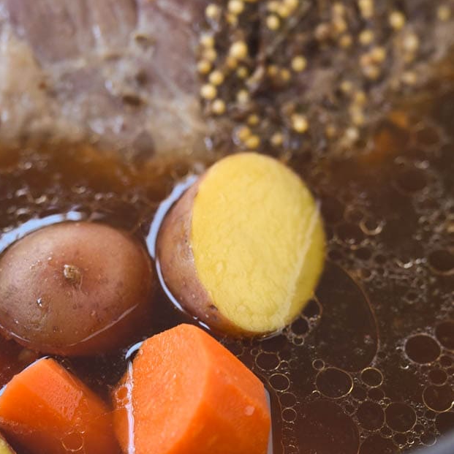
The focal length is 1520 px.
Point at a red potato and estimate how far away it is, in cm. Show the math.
Pixel: (243, 245)
Edge pixels: (223, 331), (262, 156)
Size in pixels = √((262 − 223)² + (331 − 156)²) = 179 px
Real size ≈ 4.3 cm
Depth = focal length × real size / size in pixels = 1520 × 4.3 / 179 = 36.5 cm
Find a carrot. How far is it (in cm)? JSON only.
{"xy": [193, 417], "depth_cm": 32.6}
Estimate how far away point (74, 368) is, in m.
0.356
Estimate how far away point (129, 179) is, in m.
0.395
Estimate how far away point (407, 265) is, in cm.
38.1
